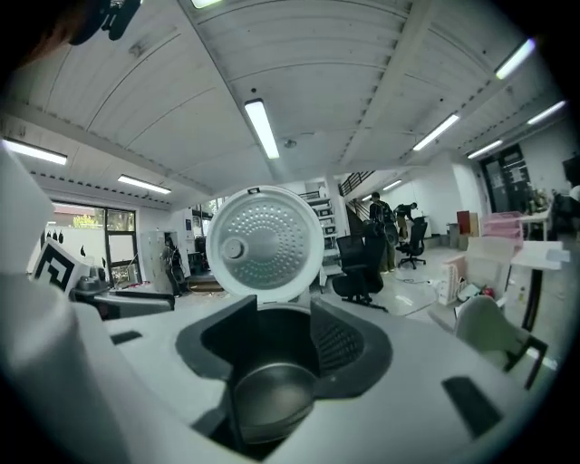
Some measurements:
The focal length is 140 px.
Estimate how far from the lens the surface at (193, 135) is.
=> 163 centimetres.
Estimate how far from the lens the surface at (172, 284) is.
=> 314 centimetres.
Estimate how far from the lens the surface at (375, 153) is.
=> 289 centimetres.
